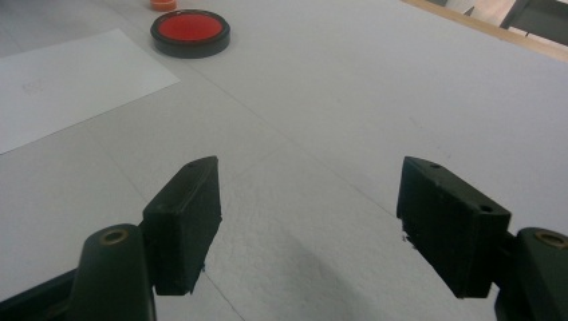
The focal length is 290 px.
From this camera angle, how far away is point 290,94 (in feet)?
0.741

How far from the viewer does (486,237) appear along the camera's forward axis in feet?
0.214

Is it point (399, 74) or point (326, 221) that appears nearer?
point (326, 221)

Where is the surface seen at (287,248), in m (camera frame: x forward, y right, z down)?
(0.143, 0.002, 0.043)

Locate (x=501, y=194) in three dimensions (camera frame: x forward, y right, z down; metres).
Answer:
(0.175, 0.132, 0.021)

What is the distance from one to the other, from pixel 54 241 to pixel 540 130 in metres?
0.322

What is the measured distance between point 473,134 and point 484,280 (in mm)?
176

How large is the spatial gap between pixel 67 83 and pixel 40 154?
7.1cm

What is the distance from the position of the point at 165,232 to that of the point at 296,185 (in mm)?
108

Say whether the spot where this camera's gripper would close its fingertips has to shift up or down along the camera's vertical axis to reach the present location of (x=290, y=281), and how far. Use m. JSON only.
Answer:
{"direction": "down", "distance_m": 0.049}

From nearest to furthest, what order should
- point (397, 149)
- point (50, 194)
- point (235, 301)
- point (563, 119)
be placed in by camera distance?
point (235, 301), point (50, 194), point (397, 149), point (563, 119)

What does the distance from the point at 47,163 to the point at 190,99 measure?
94 millimetres

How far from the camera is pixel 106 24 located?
0.901ft

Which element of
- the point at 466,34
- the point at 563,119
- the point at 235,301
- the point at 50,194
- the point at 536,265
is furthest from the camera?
the point at 466,34

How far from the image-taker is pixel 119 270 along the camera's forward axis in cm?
5.4

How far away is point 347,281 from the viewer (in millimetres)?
134

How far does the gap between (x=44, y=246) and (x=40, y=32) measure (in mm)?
221

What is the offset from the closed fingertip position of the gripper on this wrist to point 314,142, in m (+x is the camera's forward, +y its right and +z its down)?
(0.081, 0.011, -0.018)

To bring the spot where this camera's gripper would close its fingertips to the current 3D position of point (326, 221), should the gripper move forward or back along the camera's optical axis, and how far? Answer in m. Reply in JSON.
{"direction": "forward", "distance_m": 0.042}

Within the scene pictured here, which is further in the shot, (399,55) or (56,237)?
(399,55)

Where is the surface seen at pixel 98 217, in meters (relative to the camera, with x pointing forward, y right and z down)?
(0.146, -0.093, 0.029)

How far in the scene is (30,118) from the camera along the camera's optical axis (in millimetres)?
187

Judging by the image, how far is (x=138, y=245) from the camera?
62 millimetres

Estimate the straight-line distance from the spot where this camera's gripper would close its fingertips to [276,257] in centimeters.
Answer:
5.0

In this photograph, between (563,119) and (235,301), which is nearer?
(235,301)

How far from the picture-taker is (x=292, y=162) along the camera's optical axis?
18.0 cm

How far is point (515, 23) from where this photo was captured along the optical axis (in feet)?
4.275
